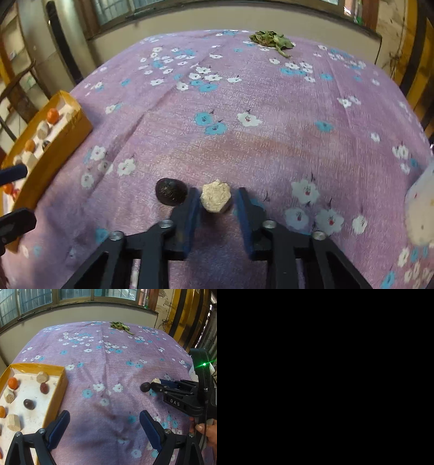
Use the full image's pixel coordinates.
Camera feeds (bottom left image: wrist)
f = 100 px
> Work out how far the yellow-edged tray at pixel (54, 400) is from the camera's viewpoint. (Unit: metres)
0.145 metres
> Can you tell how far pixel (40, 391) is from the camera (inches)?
7.2 inches
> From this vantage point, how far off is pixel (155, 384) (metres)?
0.205 metres
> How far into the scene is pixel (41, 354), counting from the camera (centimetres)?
27.8 centimetres
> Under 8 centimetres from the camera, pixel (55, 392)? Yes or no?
no
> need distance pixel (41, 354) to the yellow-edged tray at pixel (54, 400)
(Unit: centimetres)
23.3 centimetres
